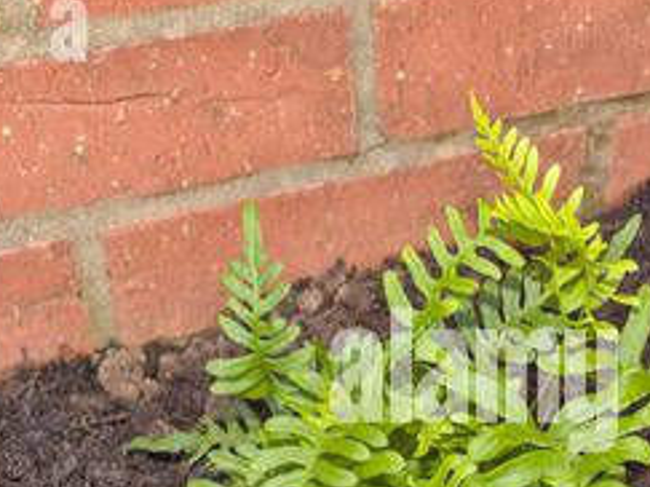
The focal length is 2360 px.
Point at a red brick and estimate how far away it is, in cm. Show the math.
Location: (295, 239)
Edges: (113, 293), (579, 148)
Span in the image = sqrt((579 - 113)^2 + (293 - 148)^2) = 488 px
Actual span: about 21.4 cm
Depth = focal length * actual span / span in the image = 2360 * 21.4 / 488 = 103.5 cm
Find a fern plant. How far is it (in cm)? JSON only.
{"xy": [490, 442], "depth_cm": 89.4}
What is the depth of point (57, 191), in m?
0.98
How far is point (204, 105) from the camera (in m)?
0.98
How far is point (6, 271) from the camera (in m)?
1.00
